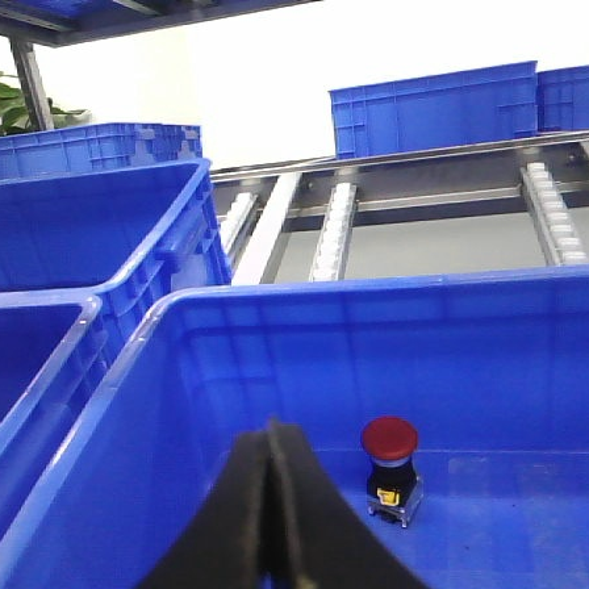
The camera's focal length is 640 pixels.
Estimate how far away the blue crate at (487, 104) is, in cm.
126.1
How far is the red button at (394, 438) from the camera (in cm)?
43.1
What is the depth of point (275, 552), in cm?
9.6
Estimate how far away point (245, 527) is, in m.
0.081
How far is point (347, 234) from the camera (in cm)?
94.8
